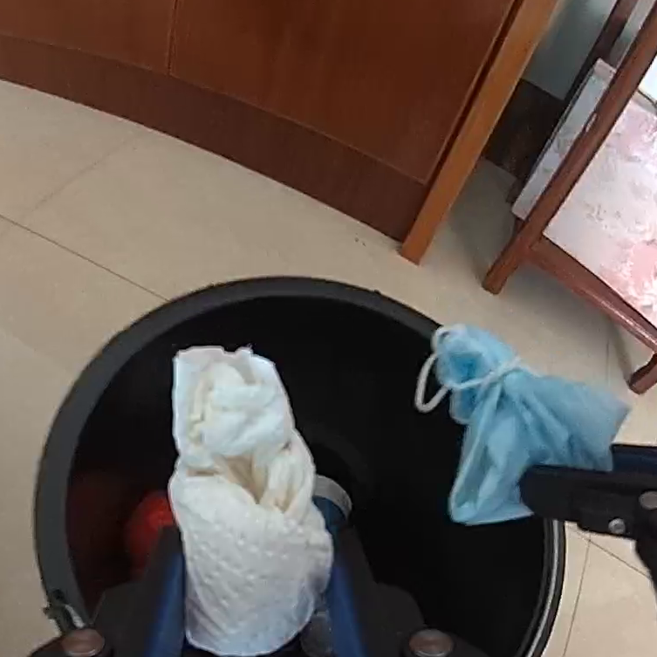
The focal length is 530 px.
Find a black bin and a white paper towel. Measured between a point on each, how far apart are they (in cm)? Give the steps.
Black bin: at (349, 351), depth ≈ 30.7 cm
White paper towel: at (257, 544), depth ≈ 10.2 cm
Gap across the image ≈ 8.1 cm
Depth gap = 30.7 - 10.2 = 20.5 cm
Straight-line distance = sqrt(gap across the image^2 + depth gap^2) = sqrt(8.1^2 + 20.5^2) = 22.0 cm
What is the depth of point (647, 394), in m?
0.66
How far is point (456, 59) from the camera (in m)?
0.45
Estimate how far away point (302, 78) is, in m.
0.55
